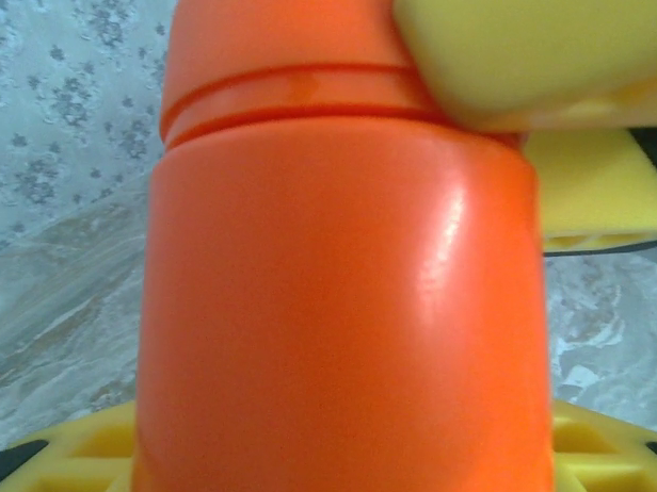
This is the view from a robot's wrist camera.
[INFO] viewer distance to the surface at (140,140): 50 cm
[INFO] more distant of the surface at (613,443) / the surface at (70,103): The surface at (70,103)
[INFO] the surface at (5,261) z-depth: 38 cm
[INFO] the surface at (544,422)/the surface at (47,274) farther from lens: The surface at (47,274)
